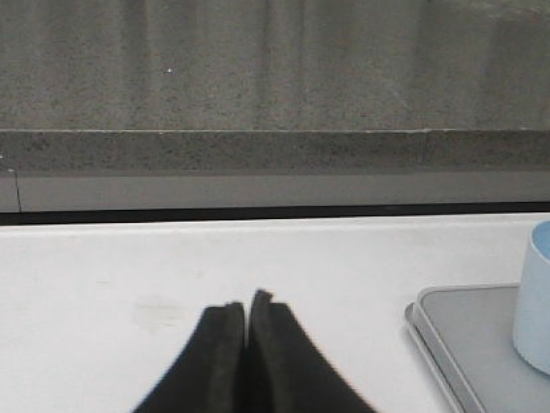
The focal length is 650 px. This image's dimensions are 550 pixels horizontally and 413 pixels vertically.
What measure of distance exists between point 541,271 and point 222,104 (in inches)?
13.37

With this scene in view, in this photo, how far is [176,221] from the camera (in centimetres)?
61.9

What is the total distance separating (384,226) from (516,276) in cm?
12.4

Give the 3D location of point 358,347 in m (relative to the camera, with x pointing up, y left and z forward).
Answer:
(-0.104, -0.061, 0.488)

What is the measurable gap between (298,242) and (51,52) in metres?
0.356

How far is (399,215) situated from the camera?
665 mm

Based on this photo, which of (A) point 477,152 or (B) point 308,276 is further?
(A) point 477,152

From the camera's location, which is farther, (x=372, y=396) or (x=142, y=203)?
(x=142, y=203)

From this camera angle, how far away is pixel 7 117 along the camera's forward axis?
0.560m

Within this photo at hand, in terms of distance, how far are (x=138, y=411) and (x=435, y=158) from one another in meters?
0.572

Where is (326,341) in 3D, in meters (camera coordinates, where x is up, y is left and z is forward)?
(-0.101, -0.038, 0.491)

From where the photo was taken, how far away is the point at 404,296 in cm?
54.6

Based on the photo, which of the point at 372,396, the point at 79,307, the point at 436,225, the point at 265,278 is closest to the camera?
the point at 372,396

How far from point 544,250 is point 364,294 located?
16.1cm

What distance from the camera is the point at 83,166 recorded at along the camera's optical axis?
56.6 cm

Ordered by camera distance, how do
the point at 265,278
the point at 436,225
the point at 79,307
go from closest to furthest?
the point at 79,307 → the point at 265,278 → the point at 436,225

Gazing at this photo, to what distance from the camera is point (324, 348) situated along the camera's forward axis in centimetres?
48.5

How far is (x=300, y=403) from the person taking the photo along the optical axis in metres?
0.084

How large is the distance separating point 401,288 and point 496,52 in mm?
424

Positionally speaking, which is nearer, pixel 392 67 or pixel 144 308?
pixel 144 308

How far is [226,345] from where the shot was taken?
104 mm

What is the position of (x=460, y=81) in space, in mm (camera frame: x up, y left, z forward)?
(138, -204, 729)

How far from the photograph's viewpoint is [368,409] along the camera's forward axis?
0.082 meters
